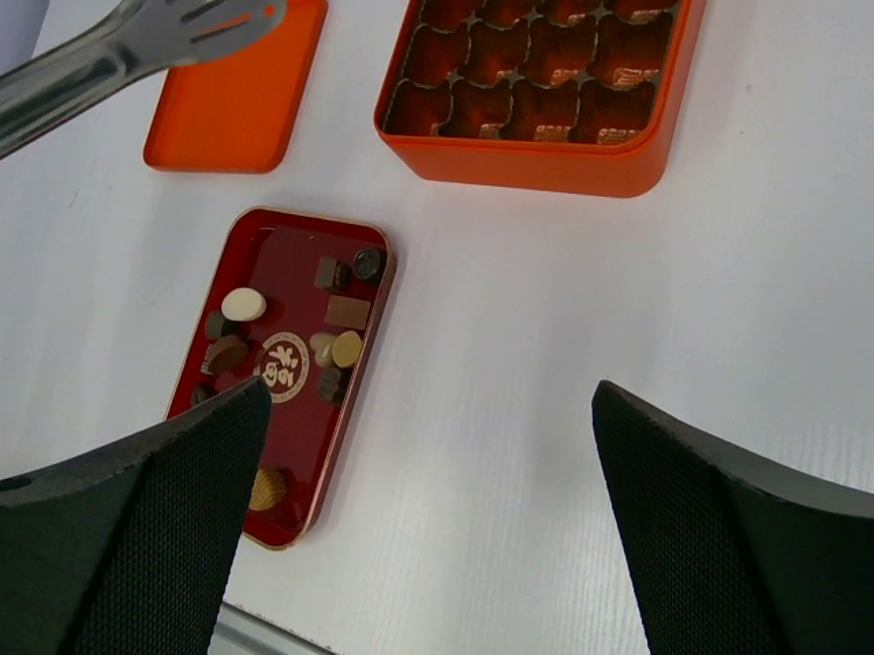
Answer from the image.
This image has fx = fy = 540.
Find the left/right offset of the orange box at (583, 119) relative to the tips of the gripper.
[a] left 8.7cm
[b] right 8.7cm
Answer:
b
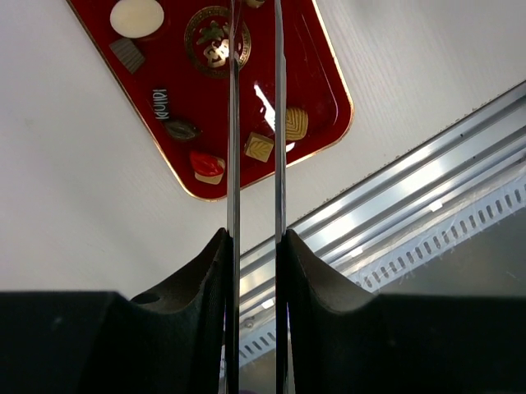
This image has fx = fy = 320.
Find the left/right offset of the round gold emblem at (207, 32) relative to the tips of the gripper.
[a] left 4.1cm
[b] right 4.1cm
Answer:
a
